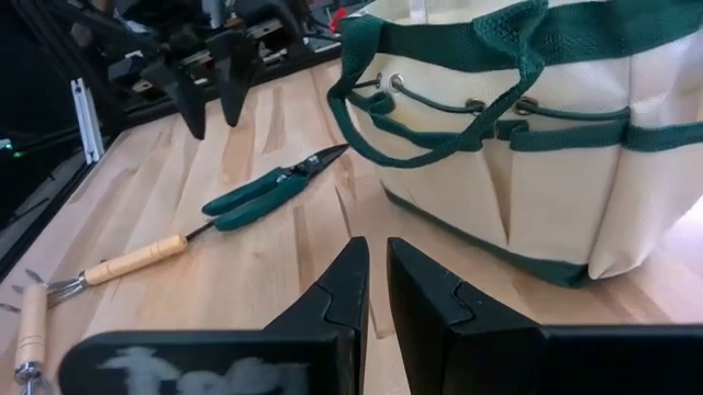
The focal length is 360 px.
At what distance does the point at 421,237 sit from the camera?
269 millimetres

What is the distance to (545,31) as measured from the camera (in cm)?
13.5

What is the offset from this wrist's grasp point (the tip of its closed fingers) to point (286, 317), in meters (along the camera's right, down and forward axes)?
(-0.021, 0.003, -0.048)

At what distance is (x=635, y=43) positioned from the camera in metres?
0.123

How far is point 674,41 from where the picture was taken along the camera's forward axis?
0.394ft

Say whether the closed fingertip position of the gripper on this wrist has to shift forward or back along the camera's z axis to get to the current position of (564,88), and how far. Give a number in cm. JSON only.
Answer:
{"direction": "forward", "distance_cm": 3.1}

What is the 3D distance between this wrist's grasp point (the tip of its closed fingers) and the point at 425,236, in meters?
0.167

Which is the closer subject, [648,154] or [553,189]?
[648,154]

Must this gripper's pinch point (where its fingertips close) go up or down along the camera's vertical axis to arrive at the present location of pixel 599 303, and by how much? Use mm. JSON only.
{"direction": "down", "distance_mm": 42}

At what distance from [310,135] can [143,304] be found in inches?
10.05

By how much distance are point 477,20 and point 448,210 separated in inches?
4.96

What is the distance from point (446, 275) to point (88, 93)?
734 millimetres

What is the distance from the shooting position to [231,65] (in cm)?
31.7

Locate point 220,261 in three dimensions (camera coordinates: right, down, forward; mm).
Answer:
(-111, 57, 307)

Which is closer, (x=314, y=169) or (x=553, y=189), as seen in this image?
(x=553, y=189)

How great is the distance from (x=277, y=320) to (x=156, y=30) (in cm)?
34.8

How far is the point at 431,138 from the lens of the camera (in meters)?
0.200

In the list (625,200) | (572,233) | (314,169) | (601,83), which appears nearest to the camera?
(601,83)

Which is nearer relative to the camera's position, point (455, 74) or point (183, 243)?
point (455, 74)

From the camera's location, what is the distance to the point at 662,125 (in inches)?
5.38

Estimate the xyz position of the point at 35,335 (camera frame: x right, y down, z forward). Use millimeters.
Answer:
(-246, 110, 278)

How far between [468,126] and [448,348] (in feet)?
0.443

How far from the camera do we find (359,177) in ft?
1.150

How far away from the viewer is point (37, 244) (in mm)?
414

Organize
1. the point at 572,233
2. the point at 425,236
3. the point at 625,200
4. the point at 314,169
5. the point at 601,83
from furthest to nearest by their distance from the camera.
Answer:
the point at 314,169
the point at 425,236
the point at 572,233
the point at 625,200
the point at 601,83

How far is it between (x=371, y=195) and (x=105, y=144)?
1.775ft

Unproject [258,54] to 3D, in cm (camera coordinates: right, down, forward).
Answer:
(-8.9, -13.8, 35.1)
